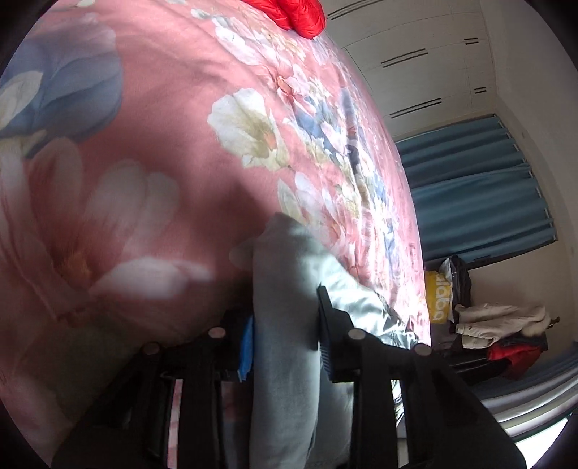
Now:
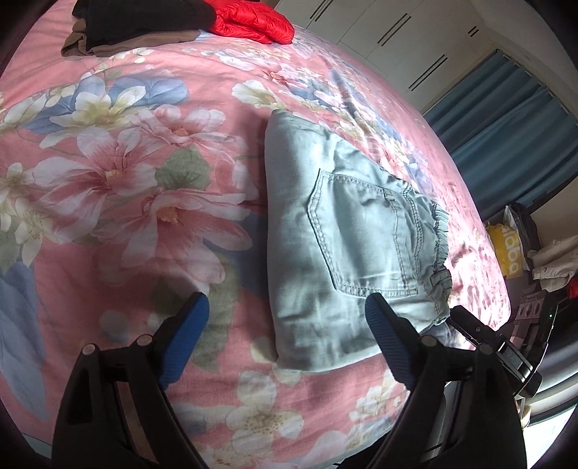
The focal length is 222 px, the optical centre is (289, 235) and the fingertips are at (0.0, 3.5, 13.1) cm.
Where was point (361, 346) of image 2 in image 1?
out of view
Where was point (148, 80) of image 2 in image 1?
[58, 55]
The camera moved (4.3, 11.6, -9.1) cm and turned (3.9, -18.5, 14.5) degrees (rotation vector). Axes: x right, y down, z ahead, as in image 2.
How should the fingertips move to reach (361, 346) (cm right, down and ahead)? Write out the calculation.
Same point in image 1: out of view, so can't triangulate
Depth by eye ≈ 11.8 cm
Right of the camera ≈ 4.4 cm
Down from the camera ≈ 6.7 cm
Offset = (right, down, depth) - fingertips = (4.4, 6.7, 11.8) - (0.0, 3.5, 13.1) = (4.4, 3.2, -1.3) cm
Is that point where the fingertips would close? no
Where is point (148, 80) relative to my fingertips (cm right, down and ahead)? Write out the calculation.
Same point in image 1: (58, 55)
Lens distortion: too large to triangulate
Depth by eye ≈ 16.1 cm
Right of the camera ≈ -15.5 cm
Down from the camera ≈ -17.1 cm
Offset = (right, down, depth) - fingertips = (-15.5, -17.1, 16.1) - (0.0, 3.5, 13.1) = (-15.5, -20.6, 3.0) cm
Is that point where the fingertips would close? no
